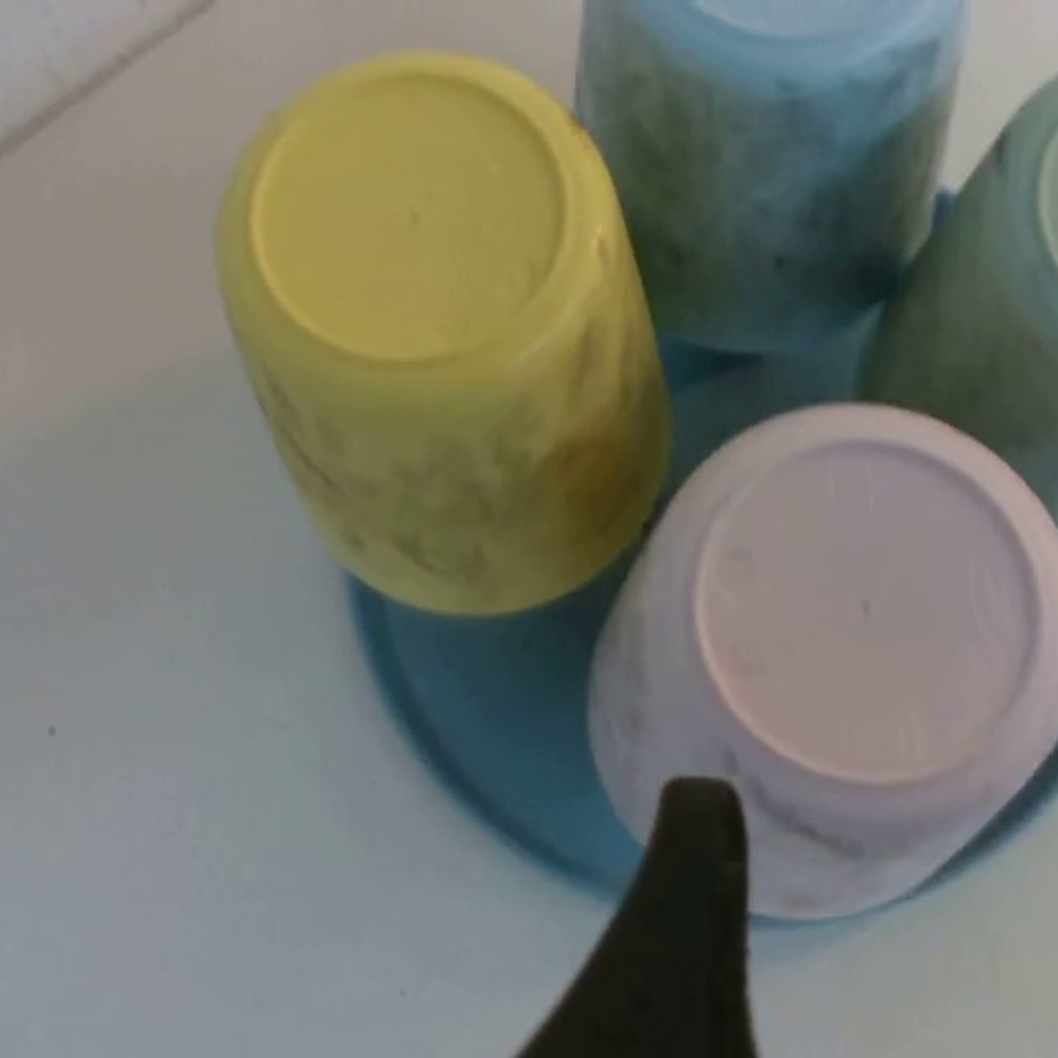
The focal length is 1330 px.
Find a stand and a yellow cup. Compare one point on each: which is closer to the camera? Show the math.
Stand: pixel (470, 706), depth ≈ 33.2 cm
Yellow cup: pixel (437, 333), depth ≈ 18.1 cm
Comparison: 18.1 < 33.2
Closer: yellow cup
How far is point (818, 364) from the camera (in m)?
0.35
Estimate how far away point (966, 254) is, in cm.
20.7
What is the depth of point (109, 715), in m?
0.34
